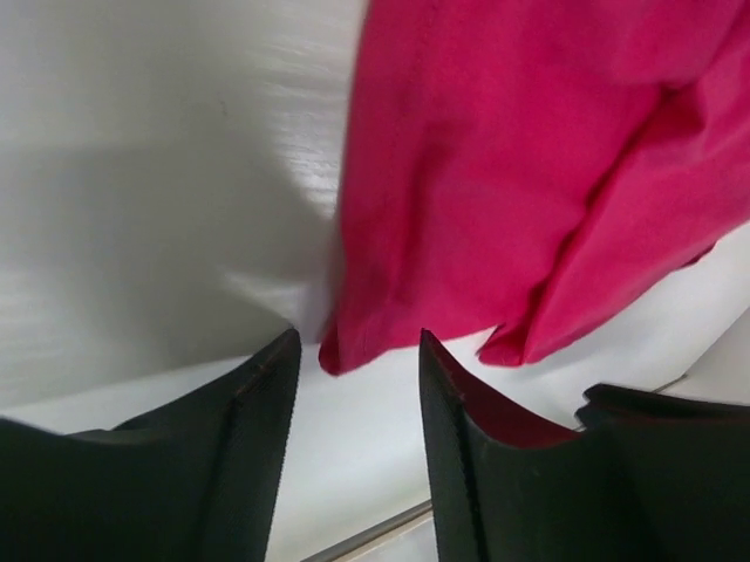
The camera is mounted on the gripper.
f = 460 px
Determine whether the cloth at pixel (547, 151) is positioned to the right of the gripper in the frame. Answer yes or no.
yes
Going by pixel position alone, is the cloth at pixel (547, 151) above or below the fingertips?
above
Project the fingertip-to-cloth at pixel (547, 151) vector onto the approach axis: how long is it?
about 5.2 cm
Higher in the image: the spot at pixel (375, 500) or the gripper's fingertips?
the gripper's fingertips
